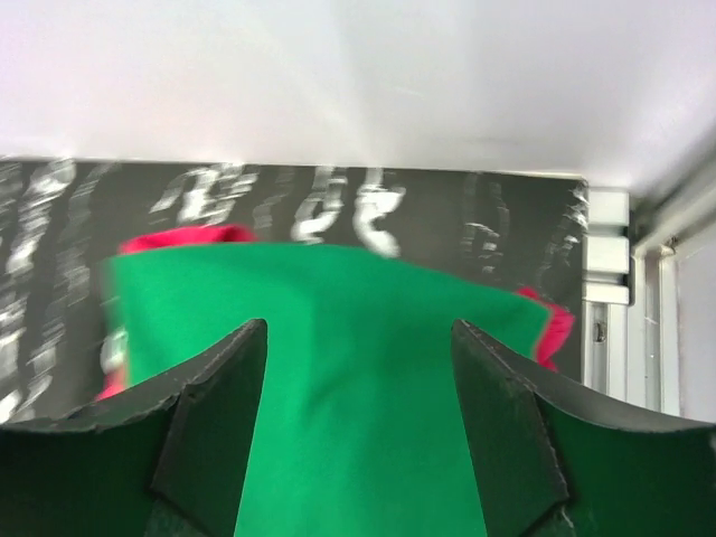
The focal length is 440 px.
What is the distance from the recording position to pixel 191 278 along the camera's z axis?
0.228 meters

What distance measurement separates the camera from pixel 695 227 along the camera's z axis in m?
0.229

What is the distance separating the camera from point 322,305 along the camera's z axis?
8.62 inches

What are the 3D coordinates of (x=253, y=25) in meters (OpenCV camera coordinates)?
(-0.044, -0.101, 0.177)

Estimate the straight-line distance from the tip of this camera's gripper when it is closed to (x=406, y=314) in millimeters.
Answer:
71

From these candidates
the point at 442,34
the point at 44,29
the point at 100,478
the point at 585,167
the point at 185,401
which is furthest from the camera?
the point at 585,167

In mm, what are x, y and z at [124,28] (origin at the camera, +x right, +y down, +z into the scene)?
(-104, -107, 189)

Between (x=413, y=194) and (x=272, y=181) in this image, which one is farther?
(x=272, y=181)

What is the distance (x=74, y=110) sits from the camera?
0.266 meters

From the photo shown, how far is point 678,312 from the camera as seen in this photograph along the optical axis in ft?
0.847

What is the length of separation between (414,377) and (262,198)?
0.158m

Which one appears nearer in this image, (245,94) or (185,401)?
(185,401)

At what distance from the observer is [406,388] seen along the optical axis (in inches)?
8.35

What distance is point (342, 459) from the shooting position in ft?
0.675

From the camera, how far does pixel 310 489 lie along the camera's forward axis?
204 mm

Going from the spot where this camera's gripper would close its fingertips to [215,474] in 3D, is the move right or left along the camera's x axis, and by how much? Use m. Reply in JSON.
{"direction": "left", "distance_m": 0.031}

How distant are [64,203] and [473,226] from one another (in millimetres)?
299

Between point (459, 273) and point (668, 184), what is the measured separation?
0.122m

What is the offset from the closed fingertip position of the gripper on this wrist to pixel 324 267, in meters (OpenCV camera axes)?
(-0.017, -0.022, 0.075)

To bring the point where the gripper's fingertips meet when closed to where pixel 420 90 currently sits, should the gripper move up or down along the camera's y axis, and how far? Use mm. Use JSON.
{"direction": "up", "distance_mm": 104}

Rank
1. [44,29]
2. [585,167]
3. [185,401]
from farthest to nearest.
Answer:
[585,167]
[44,29]
[185,401]

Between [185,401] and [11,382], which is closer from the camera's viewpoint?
[185,401]

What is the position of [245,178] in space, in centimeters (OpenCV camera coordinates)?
(-8.0, -6.5, 30.0)

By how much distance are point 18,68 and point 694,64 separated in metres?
0.319

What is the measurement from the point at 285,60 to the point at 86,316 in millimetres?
222

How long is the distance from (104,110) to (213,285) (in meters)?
0.135

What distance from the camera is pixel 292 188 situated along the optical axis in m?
0.290
